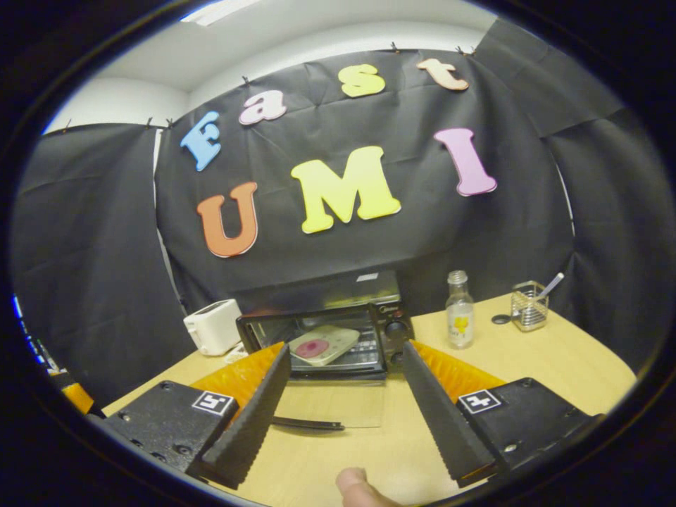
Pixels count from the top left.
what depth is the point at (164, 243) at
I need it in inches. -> about 37.3 in
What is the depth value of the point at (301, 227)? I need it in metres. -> about 0.824 m
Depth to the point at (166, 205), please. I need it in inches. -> about 36.4 in
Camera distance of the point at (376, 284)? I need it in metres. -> about 0.483 m
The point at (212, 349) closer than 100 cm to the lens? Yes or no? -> yes
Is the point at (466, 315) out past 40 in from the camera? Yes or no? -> no
